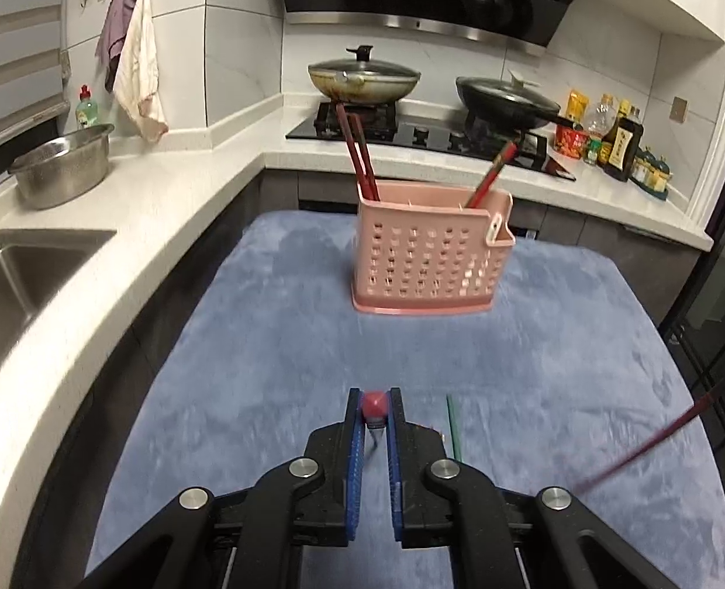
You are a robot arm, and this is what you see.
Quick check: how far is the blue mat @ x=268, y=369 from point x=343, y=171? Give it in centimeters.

52.9 centimeters

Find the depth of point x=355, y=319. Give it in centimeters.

43.2 centimeters

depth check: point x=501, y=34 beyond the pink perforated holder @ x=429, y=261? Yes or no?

yes

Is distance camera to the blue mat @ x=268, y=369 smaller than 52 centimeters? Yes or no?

yes

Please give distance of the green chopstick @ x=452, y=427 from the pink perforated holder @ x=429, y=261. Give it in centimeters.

18.2 centimeters

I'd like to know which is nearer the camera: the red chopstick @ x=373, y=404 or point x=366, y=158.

the red chopstick @ x=373, y=404

